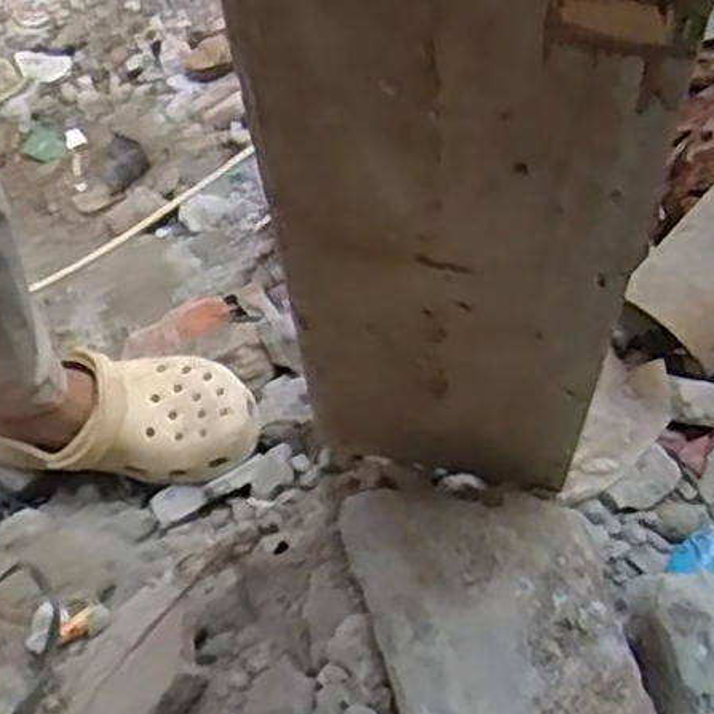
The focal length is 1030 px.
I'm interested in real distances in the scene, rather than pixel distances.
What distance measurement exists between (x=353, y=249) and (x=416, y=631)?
0.239 metres

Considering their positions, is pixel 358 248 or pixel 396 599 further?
pixel 396 599

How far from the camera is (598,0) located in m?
0.335

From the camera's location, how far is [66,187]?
132.9 cm

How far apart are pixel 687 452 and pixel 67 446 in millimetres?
511

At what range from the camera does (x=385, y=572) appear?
62.1 centimetres

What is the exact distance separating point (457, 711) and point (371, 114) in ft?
1.098

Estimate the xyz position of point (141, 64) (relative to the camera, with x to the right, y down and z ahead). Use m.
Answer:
(-0.292, -0.401, 1.462)

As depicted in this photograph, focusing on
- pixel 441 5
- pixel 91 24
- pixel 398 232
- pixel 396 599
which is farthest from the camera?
pixel 91 24

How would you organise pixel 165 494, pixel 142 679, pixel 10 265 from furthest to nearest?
pixel 165 494 > pixel 10 265 > pixel 142 679

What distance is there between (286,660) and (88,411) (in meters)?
0.326

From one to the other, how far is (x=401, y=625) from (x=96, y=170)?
0.905 m

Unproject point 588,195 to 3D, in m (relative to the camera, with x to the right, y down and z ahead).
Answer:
(0.096, -0.067, 0.419)

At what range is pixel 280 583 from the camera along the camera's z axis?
73.5cm

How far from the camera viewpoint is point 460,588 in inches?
24.23

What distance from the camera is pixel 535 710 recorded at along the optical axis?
572mm

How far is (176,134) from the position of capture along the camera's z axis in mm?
1342

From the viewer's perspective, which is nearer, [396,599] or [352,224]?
[352,224]

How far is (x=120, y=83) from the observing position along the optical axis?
1.449 meters

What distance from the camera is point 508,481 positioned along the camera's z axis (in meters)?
0.708

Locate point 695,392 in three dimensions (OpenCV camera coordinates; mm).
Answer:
(254, 27, 750)

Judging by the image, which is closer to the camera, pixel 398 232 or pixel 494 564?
pixel 398 232

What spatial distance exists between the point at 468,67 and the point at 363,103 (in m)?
0.050
